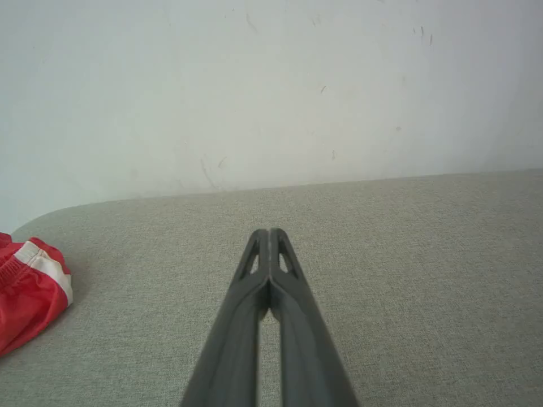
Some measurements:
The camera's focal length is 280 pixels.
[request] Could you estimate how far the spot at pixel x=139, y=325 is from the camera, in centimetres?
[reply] 25.5 cm from the camera.
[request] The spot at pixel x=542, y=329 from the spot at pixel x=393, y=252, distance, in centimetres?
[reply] Straight line: 12.9 cm.
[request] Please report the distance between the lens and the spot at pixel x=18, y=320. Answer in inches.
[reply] About 9.3 in from the camera.
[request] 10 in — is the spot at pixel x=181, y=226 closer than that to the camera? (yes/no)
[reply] no
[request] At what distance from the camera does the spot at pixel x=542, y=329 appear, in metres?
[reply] That's 0.206 m.
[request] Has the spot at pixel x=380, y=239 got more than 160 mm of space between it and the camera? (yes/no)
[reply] yes
